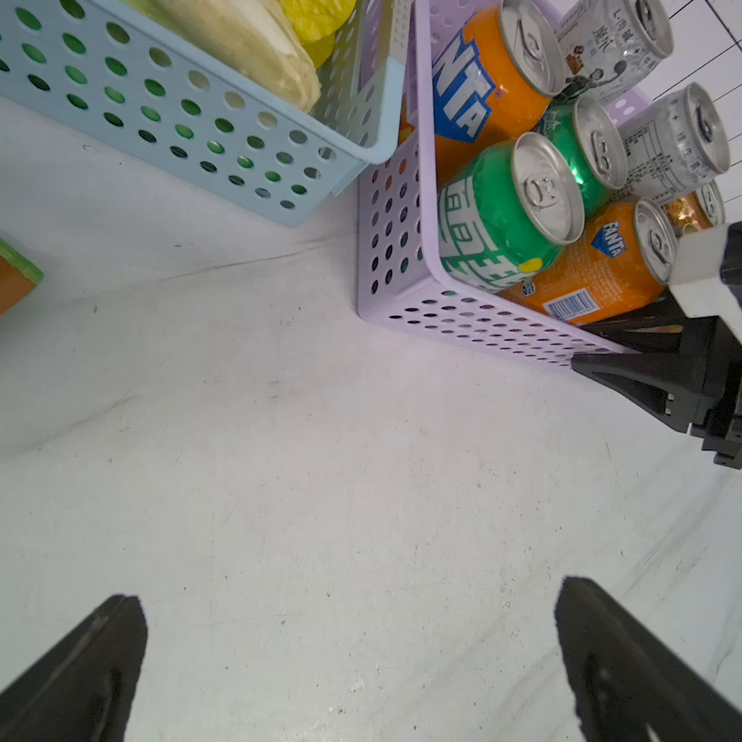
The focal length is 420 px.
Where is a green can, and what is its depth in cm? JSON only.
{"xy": [510, 207], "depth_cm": 21.3}
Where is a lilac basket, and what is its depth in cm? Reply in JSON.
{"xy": [411, 297], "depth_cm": 23.1}
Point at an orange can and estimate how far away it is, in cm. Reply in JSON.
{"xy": [501, 70], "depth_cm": 23.1}
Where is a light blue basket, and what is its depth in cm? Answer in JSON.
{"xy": [77, 57], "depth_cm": 16.0}
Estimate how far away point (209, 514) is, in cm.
20.4
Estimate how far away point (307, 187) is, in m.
0.209
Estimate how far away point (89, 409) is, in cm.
18.5
